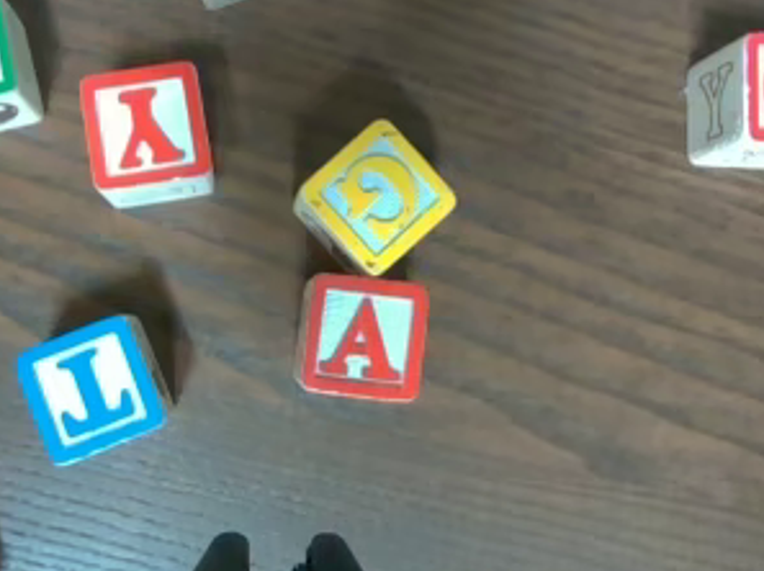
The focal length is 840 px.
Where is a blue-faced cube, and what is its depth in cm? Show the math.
Location: (91, 376)
Edges: (31, 413), (156, 365)
Size in pixels = sqrt((156 - 31)^2 + (413 - 365)^2) = 134 px
Real size: about 3.3 cm
Depth = focal length * real size / size in pixels = 840 * 3.3 / 134 = 20.7 cm
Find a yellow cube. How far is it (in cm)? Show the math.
Location: (371, 204)
Edges: (327, 244), (420, 158)
Size in pixels = sqrt((420 - 327)^2 + (244 - 158)^2) = 127 px
Real size: about 3.2 cm
Depth = focal length * real size / size in pixels = 840 * 3.2 / 127 = 21.2 cm
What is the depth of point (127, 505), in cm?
23.8
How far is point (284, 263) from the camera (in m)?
0.243
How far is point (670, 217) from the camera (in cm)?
24.7
